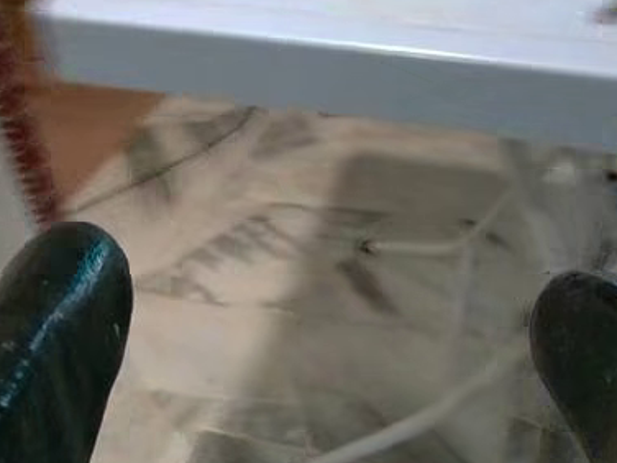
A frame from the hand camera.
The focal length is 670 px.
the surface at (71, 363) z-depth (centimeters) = 7.7
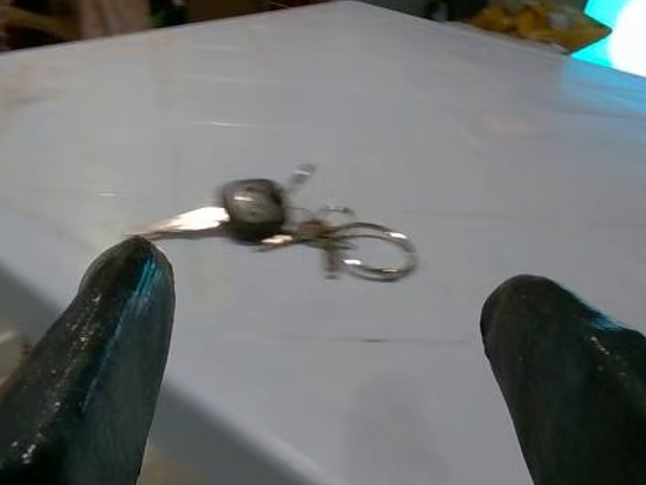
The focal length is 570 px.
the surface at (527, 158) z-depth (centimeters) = 44.6
